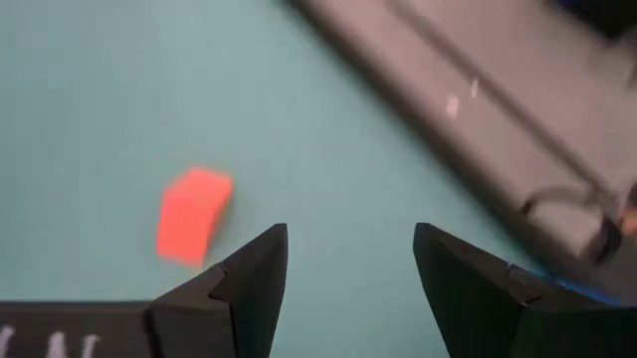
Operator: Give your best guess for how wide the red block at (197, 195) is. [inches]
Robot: 1.3 inches
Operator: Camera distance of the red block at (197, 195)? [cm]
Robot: 19.1 centimeters
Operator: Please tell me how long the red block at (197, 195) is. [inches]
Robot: 2.3 inches
